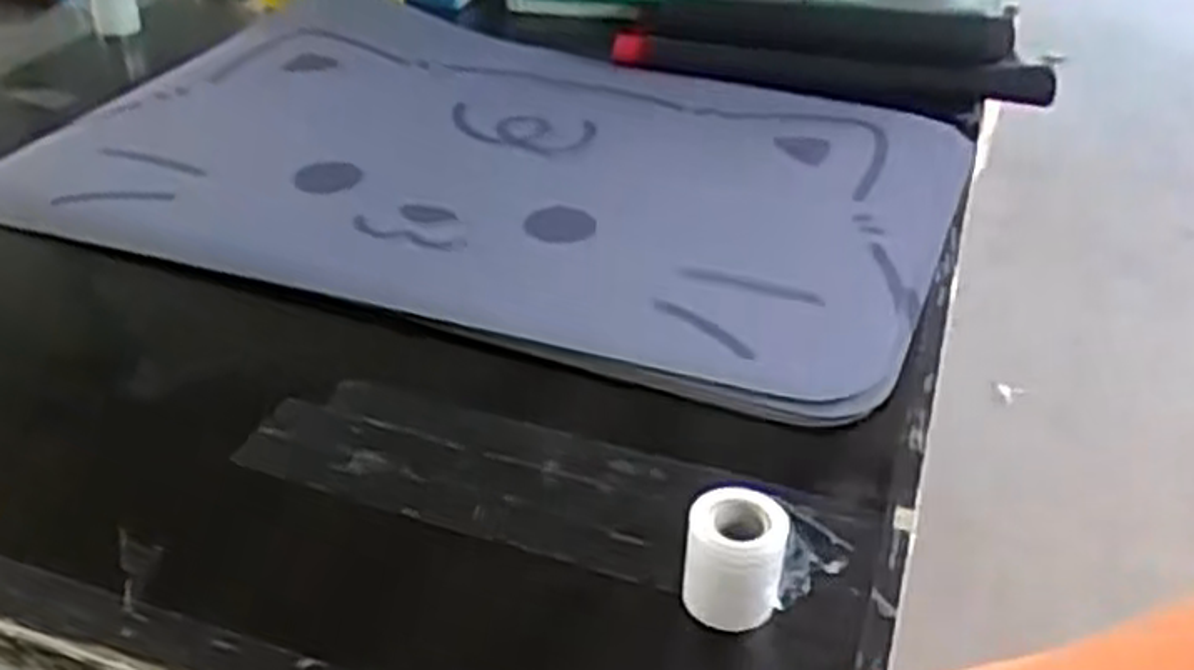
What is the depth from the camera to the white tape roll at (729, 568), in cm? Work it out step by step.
Edges: (735, 486), (735, 632)
Physical span parallel to the image plane ≈ 8.8 cm
Span in the image = 632 - 486 = 146 px
Focal length ≈ 1130 px
Depth = focal length * physical span / span in the image = 1130 * 8.8 / 146 = 68.1 cm
